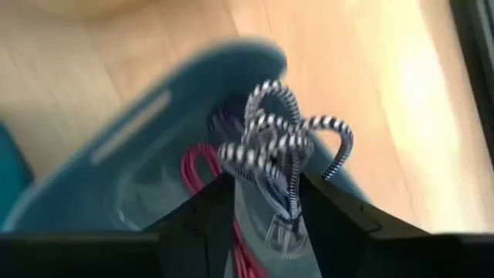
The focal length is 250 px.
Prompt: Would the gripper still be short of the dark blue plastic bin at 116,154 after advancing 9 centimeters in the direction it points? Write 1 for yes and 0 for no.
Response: 0

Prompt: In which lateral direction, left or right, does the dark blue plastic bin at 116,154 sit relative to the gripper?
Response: Going by the photo, left.

